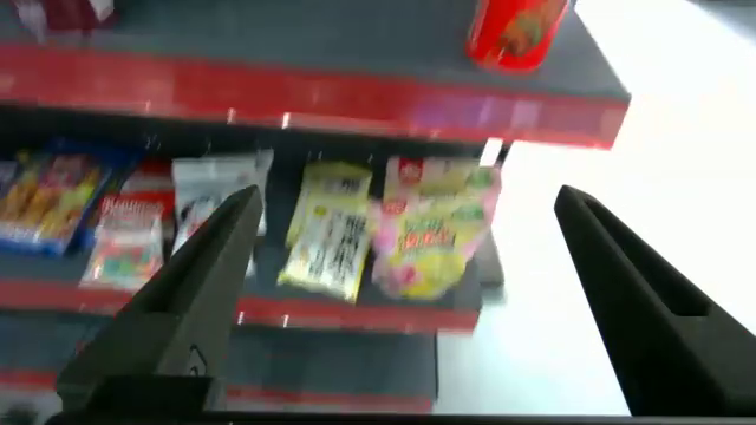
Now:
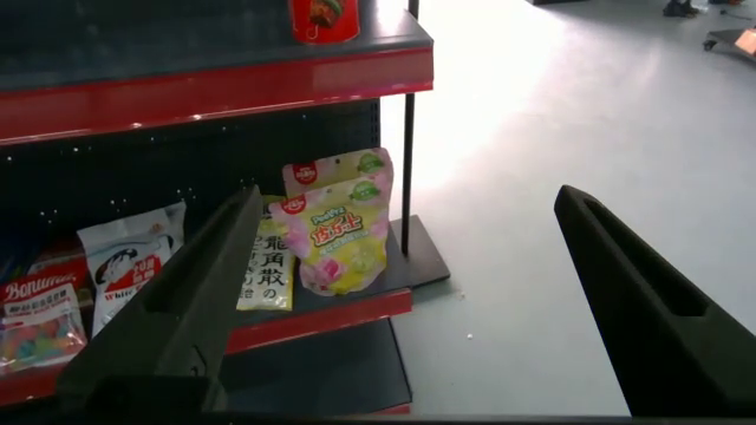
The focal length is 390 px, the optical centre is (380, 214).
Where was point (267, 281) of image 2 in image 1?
[339, 261]
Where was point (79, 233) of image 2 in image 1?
[174, 162]
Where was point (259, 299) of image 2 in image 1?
[327, 278]
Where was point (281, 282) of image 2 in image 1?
[352, 270]
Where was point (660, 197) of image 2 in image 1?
out of view
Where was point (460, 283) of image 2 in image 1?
[512, 297]
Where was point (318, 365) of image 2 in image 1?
[355, 339]
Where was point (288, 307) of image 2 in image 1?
[352, 299]
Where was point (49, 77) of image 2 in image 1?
[204, 46]
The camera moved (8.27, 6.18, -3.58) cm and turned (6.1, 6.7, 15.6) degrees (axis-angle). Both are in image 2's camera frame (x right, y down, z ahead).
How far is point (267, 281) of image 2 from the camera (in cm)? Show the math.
Same point in image 1: (339, 261)
Lens distortion: small
Corrected for the turn = (339, 261) rotated by (-6.1, -6.7, -15.6) degrees = (312, 321)
Shift in x = 312 - 267 = 45 px
Pixels from centre = 312 - 380 = -68 px
Depth = (focal length * move right - pixels from centre * move ahead) / shift = (390 * 8.27 - (-68) * (-3.58)) / 45 = (3225.3 - 243.44) / 45 = 2981.86 / 45 = 66.3 cm
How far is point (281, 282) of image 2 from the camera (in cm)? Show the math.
Same point in image 1: (352, 270)
Lens distortion: small
Corrected for the turn = (352, 270) rotated by (-6.1, -6.7, -15.6) degrees = (328, 326)
Shift in x = 328 - 281 = 47 px
Pixels from centre = 328 - 380 = -52 px
Depth = (focal length * move right - pixels from centre * move ahead) / shift = (390 * 8.27 - (-52) * (-3.58)) / 47 = (3225.3 - 186.16) / 47 = 3039.14 / 47 = 64.7 cm
